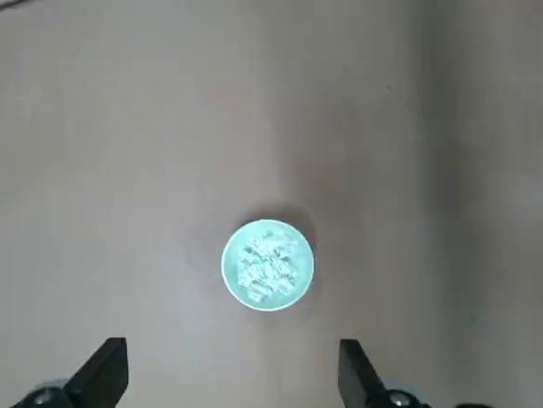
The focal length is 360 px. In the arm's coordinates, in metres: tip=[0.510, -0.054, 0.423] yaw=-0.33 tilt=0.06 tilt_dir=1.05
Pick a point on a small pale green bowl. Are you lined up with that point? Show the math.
Small pale green bowl: at (303, 260)
Spot straight below the gripper: (250, 242)
Offset right in the picture ≈ 0.080 m
Offset up in the picture ≈ -0.027 m
Picture right, in the arm's axes = (cos(yaw), sin(yaw)) = (cos(-0.33), sin(-0.33)) = (0.946, -0.324)
Picture up, in the arm's axes = (-sin(yaw), cos(yaw)) = (0.324, 0.946)
Move = offset right * picture right + offset up * picture up = 0.080 * (0.946, -0.324) + (-0.027) * (0.324, 0.946) = (0.067, -0.051) m
Goal = tip + move = (0.510, -0.054) + (0.067, -0.051) = (0.577, -0.105) m
Length of the move = sqrt(0.067^2 + (-0.051)^2) = 0.084 m
Lined up (within 0.02 m)? 0.084 >= 0.02, so no
